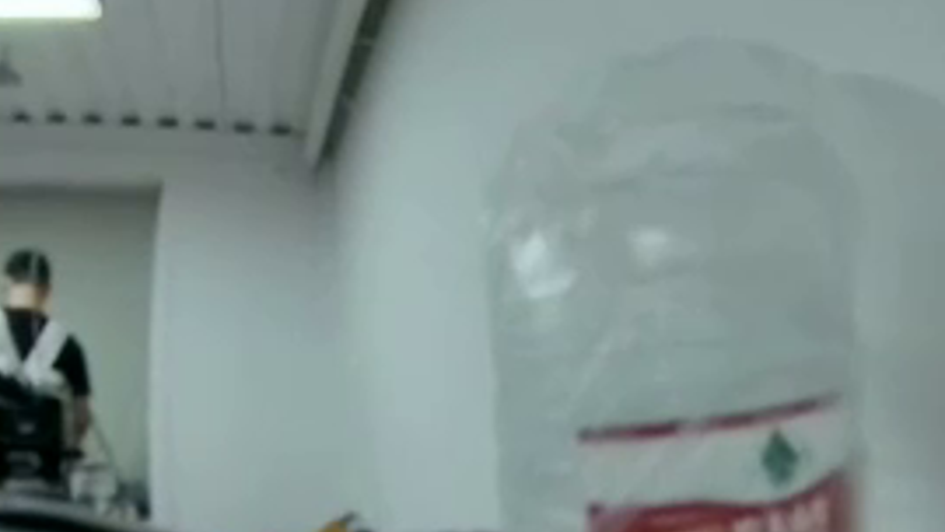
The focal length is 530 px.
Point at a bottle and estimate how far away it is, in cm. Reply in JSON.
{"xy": [698, 330], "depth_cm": 25.7}
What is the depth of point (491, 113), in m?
1.063
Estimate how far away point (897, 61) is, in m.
0.319
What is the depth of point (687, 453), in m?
0.245
